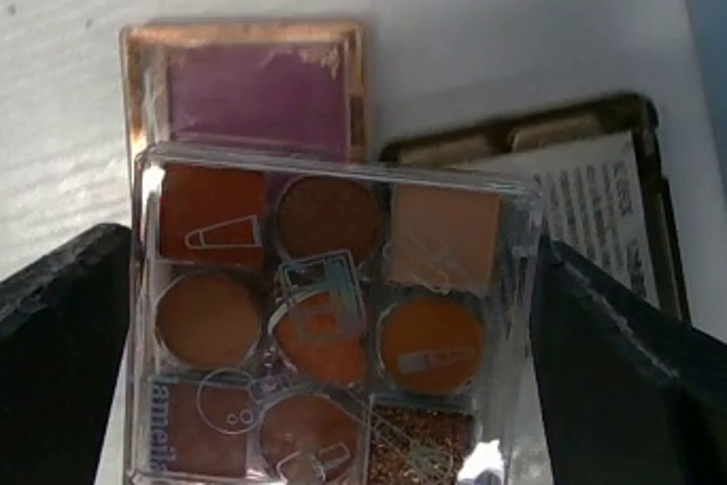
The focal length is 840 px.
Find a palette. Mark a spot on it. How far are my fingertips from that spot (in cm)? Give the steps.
Where the fingertips would meet: at (329, 254), depth ≈ 14.9 cm
Palette: at (328, 356), depth ≈ 13.4 cm
Forward = object depth − fingertip depth = 13.4 − 14.9 = -1.5 cm
Right of the fingertips ≈ 0.0 cm
Down from the fingertips ≈ 1.5 cm
Distance = √(forward² + right² + down²) = √((-1.5)² + 0.0² + 1.5²) = 2.1 cm
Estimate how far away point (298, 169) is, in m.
0.133
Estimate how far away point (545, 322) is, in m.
0.133
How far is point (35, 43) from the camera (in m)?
0.165
